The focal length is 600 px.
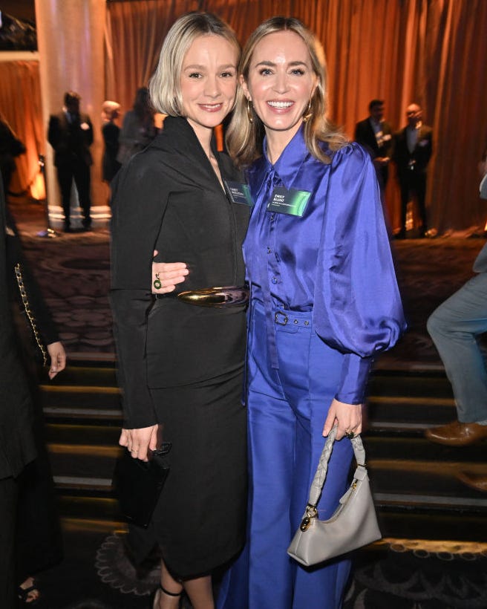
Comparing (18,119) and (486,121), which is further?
(18,119)

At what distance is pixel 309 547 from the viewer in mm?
1546

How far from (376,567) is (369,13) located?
8.08 m

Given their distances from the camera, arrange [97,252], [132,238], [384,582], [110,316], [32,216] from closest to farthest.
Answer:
1. [132,238]
2. [384,582]
3. [110,316]
4. [97,252]
5. [32,216]

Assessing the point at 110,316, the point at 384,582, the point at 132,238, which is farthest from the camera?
the point at 110,316

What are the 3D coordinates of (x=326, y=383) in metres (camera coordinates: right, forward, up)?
(0.23, 1.64, -0.22)

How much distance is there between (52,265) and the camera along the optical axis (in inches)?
270

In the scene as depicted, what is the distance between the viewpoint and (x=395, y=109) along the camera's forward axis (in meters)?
8.67

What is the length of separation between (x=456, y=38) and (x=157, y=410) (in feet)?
27.7

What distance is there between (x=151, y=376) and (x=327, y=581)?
31.2 inches

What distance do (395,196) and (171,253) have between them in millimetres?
7616

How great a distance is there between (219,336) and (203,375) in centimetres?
12

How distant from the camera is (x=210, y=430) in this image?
174cm

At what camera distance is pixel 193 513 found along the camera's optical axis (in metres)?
1.76

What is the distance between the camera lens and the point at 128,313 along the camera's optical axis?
1.58 metres

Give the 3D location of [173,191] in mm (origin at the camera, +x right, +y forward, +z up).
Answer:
(-184, 1580, 295)

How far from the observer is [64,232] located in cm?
869

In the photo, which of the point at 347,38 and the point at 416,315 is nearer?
the point at 416,315

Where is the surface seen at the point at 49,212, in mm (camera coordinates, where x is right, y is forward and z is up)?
(-2865, 8883, 1364)

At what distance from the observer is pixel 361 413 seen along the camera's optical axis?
5.30 ft

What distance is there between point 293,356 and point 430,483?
5.28 ft

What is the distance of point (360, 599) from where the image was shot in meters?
2.20

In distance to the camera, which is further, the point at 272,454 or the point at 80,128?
the point at 80,128
